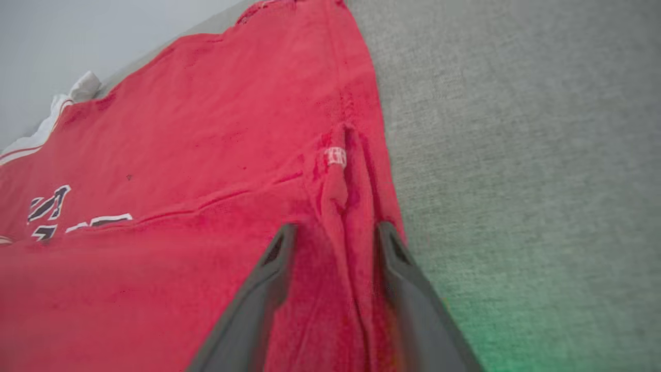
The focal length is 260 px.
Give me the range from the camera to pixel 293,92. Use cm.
The camera is 13 centimetres from pixel 293,92.
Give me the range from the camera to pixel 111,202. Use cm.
The camera is 16 centimetres from pixel 111,202.
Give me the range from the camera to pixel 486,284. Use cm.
The camera is 8 centimetres from pixel 486,284.
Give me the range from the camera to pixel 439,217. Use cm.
The camera is 10 centimetres from pixel 439,217.
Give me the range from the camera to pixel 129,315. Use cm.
The camera is 12 centimetres from pixel 129,315.
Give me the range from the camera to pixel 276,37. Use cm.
The camera is 16 centimetres from pixel 276,37.
